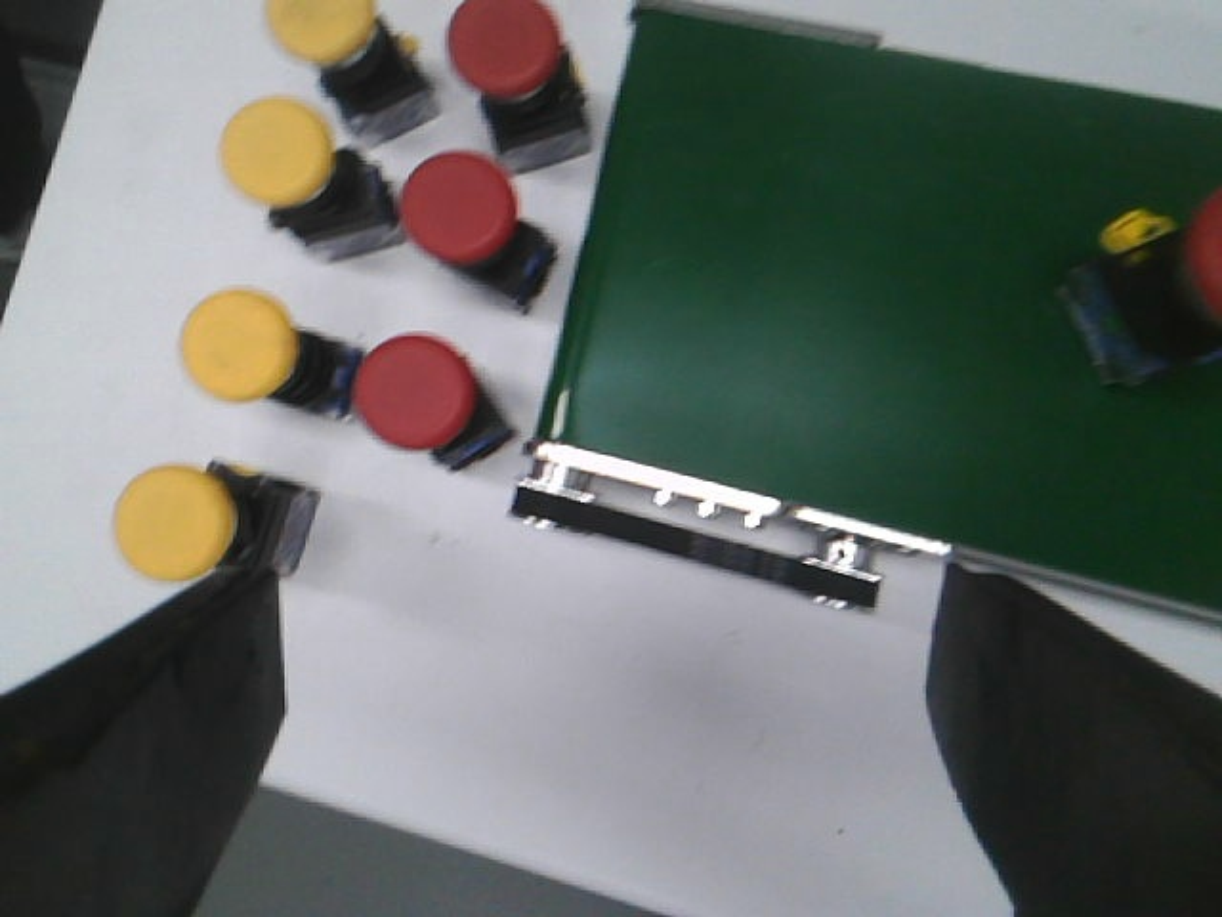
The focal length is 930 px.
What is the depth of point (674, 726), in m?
0.35
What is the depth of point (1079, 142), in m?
0.29
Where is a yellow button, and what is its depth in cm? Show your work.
Position in the image: (176, 514)
Edges: (115, 522), (235, 522)
Span in pixels = 235 - 115 = 120 px
True span ≈ 3.7 cm
Depth = focal length · true span / span in pixels = 930 · 3.7 / 120 = 28.7 cm
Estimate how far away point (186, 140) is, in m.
0.39
